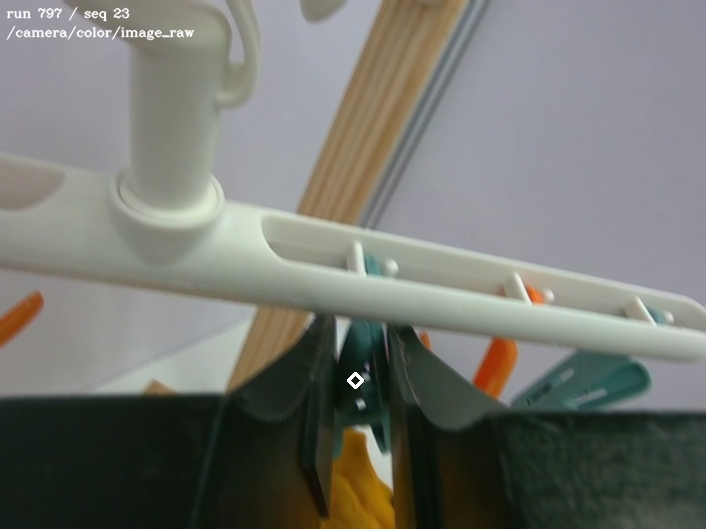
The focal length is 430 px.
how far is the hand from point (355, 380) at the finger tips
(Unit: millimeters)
29 millimeters.

